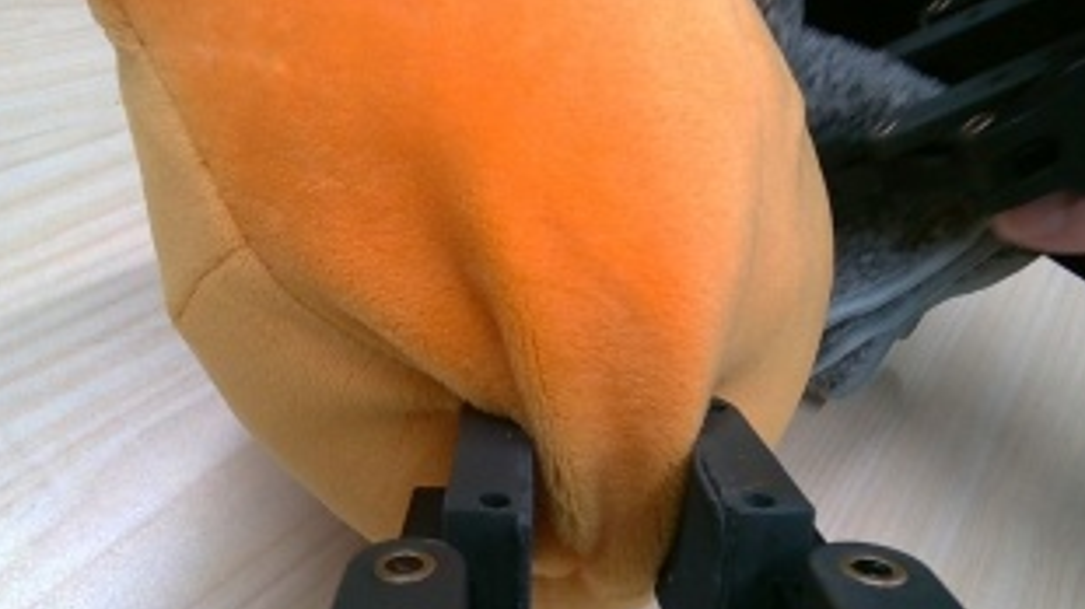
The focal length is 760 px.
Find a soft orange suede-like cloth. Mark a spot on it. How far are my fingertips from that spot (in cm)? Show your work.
Where the fingertips would meet: pixel (593, 463), depth ≈ 11.4 cm
Soft orange suede-like cloth: pixel (488, 201), depth ≈ 8.1 cm
Forward = object depth - fingertip depth = 8.1 - 11.4 = -3.3 cm
Right of the fingertips ≈ -1.4 cm
Down from the fingertips ≈ -3.0 cm
Total distance = sqrt(forward^2 + right^2 + down^2) = sqrt((-3.3)^2 + (-1.4)^2 + (-3.0)^2) = 4.7 cm
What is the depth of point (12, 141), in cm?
21.1
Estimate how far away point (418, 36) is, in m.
0.10
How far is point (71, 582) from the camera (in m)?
0.14
